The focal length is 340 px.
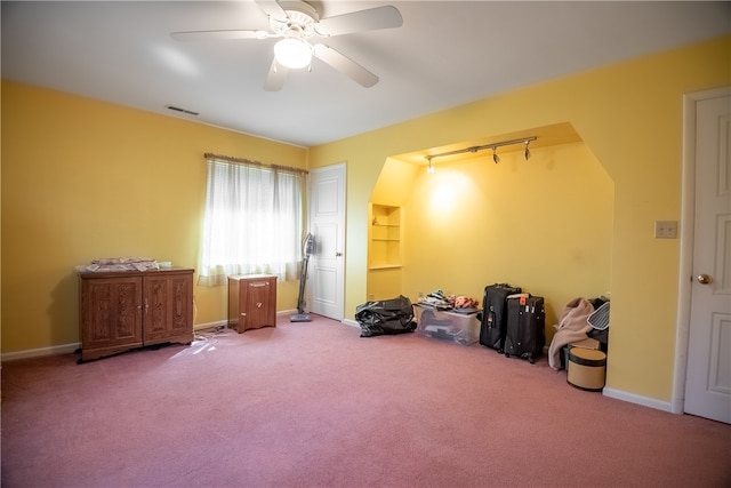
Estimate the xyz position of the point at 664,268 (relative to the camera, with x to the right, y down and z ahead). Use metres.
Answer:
(2.27, 0.18, 2.60)

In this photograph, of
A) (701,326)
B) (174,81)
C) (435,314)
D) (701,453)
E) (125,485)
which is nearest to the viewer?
(125,485)

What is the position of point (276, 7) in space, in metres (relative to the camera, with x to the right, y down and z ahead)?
(-0.56, -1.49, 2.16)

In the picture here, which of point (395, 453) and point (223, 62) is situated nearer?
point (395, 453)

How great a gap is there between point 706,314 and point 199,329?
5078 mm

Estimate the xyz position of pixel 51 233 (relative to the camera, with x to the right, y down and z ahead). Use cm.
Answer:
(-321, -11, 351)

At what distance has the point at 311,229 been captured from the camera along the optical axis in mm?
5613

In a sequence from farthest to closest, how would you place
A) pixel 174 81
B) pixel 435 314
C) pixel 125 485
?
pixel 435 314, pixel 174 81, pixel 125 485

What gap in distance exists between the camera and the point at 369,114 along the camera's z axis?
13.5 ft

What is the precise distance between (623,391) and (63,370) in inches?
189

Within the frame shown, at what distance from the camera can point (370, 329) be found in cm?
436

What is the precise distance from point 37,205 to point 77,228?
38 centimetres

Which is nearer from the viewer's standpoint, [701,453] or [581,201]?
[701,453]

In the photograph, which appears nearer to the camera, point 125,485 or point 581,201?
point 125,485

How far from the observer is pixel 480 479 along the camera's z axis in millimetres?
1781

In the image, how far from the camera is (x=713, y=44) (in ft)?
7.95

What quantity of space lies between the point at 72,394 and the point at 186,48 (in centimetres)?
280

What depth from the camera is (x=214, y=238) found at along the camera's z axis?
4.57 m

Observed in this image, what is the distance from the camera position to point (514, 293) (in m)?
3.86

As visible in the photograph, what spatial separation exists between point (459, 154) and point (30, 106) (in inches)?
181

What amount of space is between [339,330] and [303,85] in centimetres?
300

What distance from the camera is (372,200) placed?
15.9ft

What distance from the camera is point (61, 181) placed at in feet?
11.7
